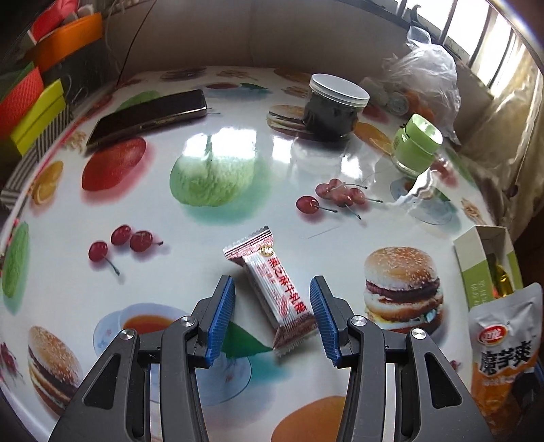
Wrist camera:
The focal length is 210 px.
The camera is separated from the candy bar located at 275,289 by 10.9 cm.
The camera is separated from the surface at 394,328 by 12.1 cm.
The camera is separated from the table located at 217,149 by 18.4 cm.
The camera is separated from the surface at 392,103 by 29.9 cm.
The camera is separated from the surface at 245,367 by 10.2 cm.
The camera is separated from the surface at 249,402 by 9.0 cm.
